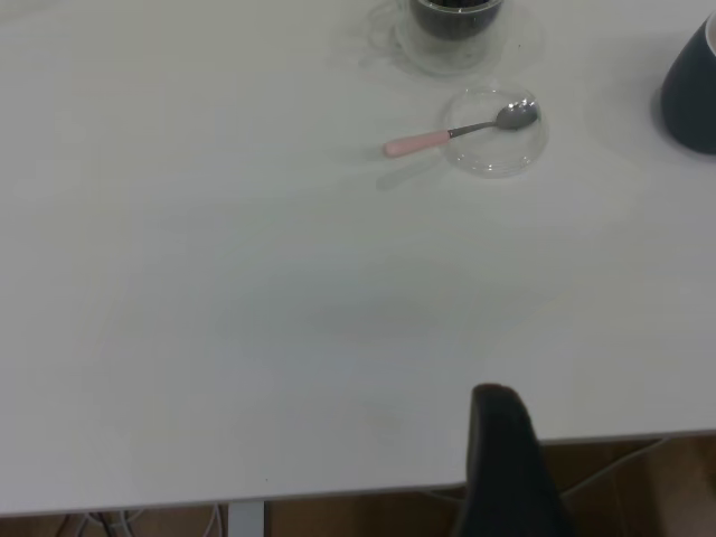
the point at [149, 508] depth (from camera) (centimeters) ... 46
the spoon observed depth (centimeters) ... 55
